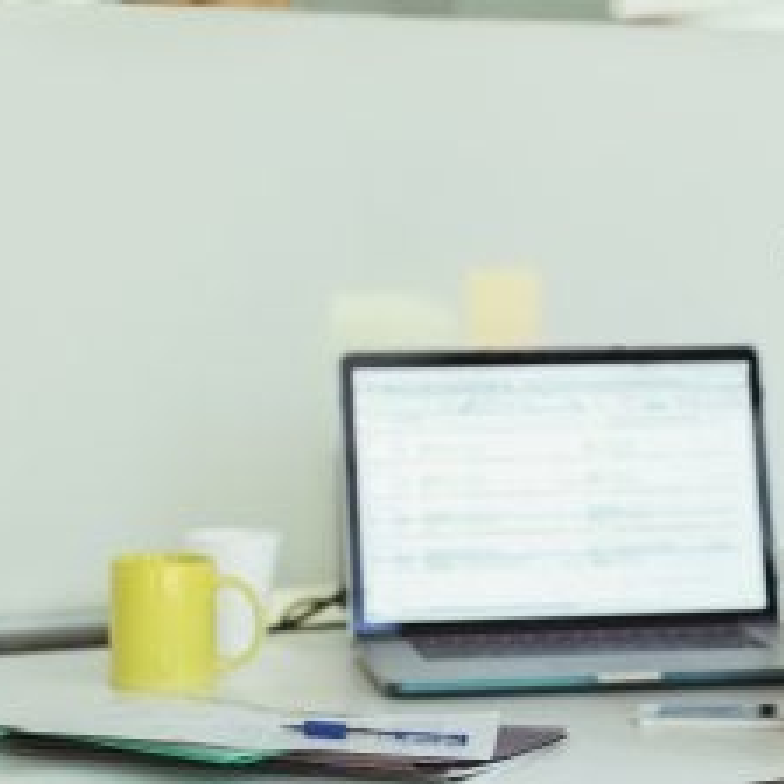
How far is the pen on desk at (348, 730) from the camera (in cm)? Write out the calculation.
Edges: (284, 726), (467, 733)
Actual span ~ 11.1 cm
Span in pixels = sqrt((467 - 284)**2 + (733 - 726)**2) = 183 px
Focal length ~ 2860 px
Depth = focal length * actual span / span in pixels = 2860 * 11.1 / 183 = 173.5 cm
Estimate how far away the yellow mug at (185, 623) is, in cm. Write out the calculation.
Edges: (108, 622), (266, 622)
Actual span ~ 11.3 cm
Span in pixels = 266 - 108 = 158 px
Depth = focal length * actual span / span in pixels = 2860 * 11.3 / 158 = 204.5 cm
